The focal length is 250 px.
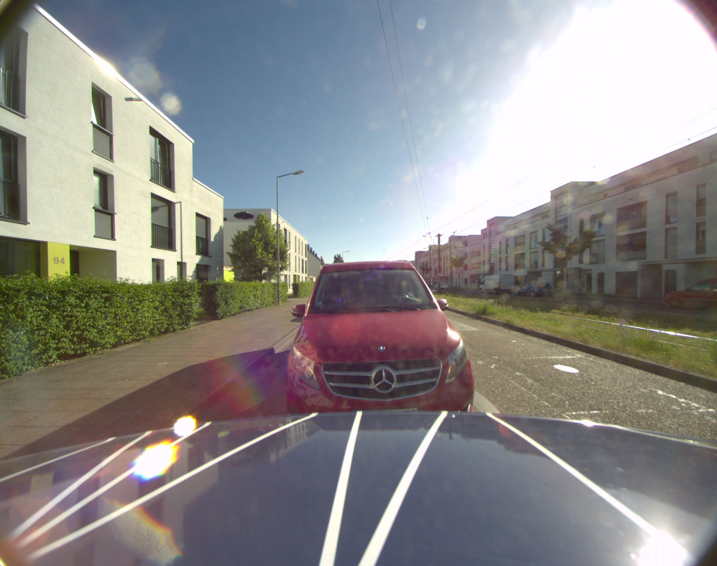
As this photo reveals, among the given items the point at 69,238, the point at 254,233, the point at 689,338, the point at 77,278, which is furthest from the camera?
the point at 254,233

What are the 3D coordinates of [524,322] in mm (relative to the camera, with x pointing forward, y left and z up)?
(8447, -5513, -1214)

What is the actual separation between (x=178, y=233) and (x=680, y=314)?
2449 centimetres

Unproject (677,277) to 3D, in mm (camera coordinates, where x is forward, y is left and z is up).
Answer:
(19938, -25117, 678)

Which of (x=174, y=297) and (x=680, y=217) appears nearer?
(x=174, y=297)

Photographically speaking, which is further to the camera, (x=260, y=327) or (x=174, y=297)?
(x=260, y=327)

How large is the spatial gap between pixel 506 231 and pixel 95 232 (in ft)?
157

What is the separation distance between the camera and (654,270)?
1968cm

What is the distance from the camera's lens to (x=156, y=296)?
21.3ft

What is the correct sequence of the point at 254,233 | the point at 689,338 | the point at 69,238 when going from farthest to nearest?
the point at 254,233 > the point at 69,238 > the point at 689,338

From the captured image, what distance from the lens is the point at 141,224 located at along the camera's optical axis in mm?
10326

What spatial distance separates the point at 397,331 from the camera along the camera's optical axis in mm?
2671

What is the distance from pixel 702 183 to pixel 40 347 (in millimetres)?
34670

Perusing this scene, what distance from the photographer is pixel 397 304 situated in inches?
161

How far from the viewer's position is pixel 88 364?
16.0 feet

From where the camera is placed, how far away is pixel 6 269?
714 cm

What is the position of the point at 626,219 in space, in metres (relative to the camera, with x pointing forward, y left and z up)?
(24.55, -26.02, 6.42)

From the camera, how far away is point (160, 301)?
6665mm

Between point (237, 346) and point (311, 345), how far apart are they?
4706 millimetres

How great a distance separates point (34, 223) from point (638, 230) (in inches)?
1481

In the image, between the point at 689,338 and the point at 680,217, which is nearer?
the point at 689,338

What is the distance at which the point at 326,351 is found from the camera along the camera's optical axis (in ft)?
7.84

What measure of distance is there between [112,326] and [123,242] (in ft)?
19.5
